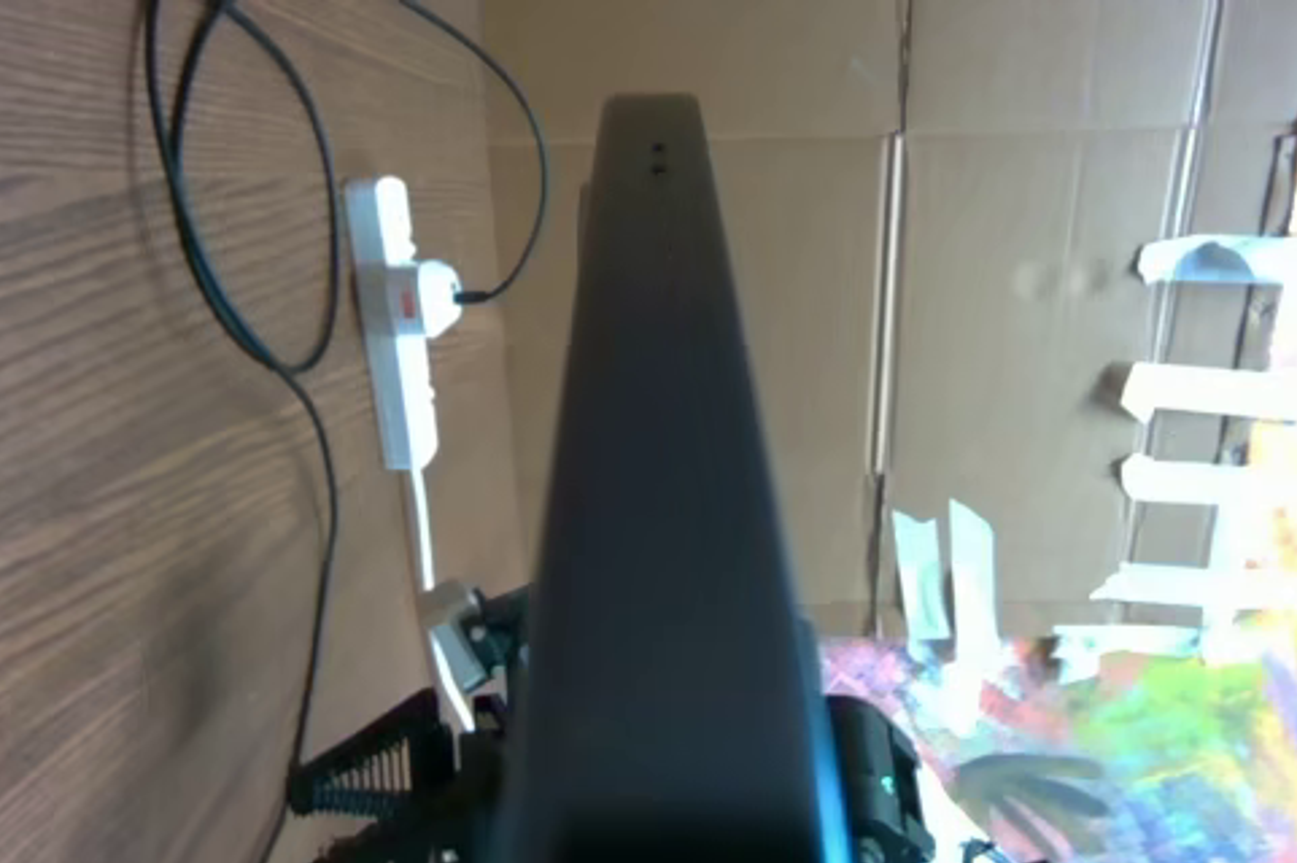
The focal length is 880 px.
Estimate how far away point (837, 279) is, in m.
0.980
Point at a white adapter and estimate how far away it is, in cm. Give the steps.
Location: (408, 284)
Edge pixels: (393, 178), (430, 459)
Apparent span = sqrt((430 - 393)**2 + (459 - 178)**2) = 283 px
Physical span ~ 20.3 cm
Distance = focal length * physical span / apparent span = 880 * 20.3 / 283 = 63.1 cm
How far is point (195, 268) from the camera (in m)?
0.415
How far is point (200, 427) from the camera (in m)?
0.422
